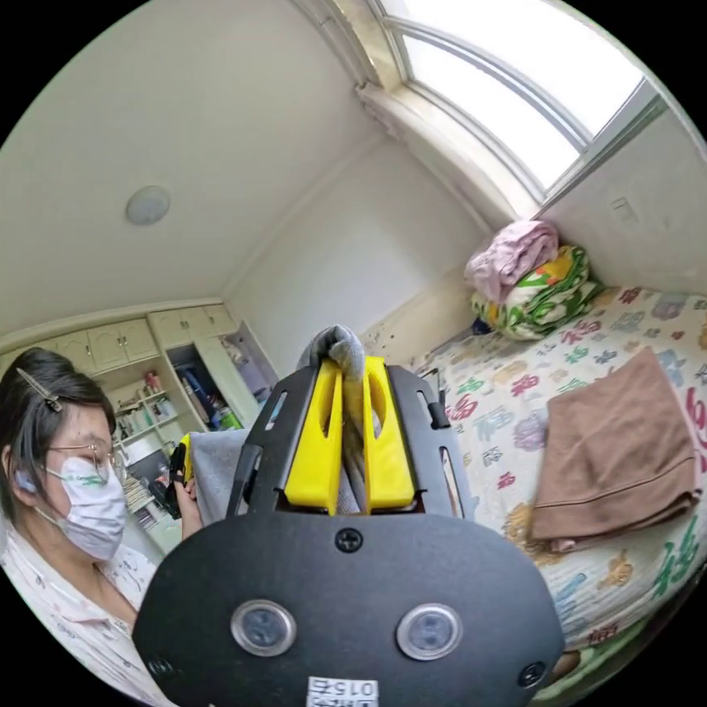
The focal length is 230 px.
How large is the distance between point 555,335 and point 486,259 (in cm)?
73.0

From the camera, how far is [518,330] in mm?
1211

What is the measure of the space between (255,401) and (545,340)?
11.726 feet

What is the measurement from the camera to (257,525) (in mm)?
44

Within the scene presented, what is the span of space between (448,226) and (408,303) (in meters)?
0.993

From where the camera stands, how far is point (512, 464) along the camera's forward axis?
563mm

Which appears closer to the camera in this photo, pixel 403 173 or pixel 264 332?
pixel 403 173

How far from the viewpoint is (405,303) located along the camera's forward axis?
2.657 m

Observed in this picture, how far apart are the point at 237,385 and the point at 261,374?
21.16 inches

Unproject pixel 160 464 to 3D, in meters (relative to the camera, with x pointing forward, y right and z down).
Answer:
(2.336, -2.657, 1.490)

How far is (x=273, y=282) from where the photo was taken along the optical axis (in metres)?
3.367

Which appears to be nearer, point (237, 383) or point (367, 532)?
point (367, 532)

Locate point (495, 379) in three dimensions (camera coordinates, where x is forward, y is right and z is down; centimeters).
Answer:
(114.6, 78.4, 13.3)

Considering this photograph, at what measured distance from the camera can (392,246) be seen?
2.579 meters

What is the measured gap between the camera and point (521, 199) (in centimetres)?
129.0

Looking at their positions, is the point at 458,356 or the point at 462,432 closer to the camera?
the point at 462,432

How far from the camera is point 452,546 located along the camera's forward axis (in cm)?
4.0

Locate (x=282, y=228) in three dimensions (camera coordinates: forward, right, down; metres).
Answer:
(3.125, -1.046, -1.861)

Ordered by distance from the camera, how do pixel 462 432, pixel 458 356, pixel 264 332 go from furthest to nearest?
pixel 264 332 → pixel 458 356 → pixel 462 432

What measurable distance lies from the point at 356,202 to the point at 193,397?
3.370 meters

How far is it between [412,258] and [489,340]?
4.269 feet

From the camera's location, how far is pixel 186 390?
9.013 ft

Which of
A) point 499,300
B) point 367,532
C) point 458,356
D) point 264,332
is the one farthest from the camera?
point 264,332
